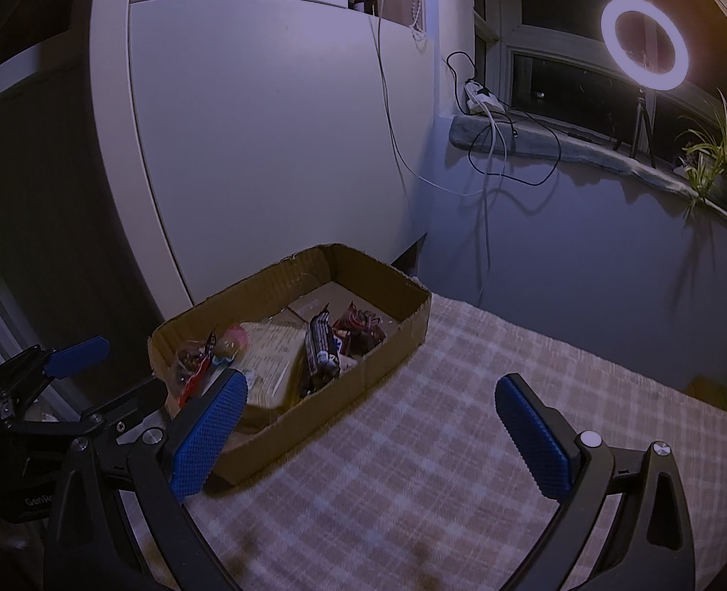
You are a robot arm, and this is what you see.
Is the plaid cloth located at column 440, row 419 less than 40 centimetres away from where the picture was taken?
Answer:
Yep
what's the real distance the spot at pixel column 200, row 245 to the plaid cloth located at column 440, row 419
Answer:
Roughly 29.8 centimetres
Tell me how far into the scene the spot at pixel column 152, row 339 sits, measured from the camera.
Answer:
Roughly 24.9 centimetres
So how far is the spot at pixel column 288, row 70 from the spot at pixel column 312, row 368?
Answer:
Roughly 33.5 centimetres
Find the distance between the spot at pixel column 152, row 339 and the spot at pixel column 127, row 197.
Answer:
Roughly 14.2 centimetres
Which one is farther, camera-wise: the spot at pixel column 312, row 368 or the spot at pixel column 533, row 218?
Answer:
The spot at pixel column 533, row 218
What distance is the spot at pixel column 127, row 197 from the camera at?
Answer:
Roughly 19.0 centimetres
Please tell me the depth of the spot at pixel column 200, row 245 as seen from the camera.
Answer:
Roughly 28.7 centimetres
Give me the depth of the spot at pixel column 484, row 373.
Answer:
Roughly 28.6 centimetres
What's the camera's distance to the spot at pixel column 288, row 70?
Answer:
Roughly 27.8 centimetres
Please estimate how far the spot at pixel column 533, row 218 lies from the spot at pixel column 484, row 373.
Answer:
Roughly 49.1 centimetres
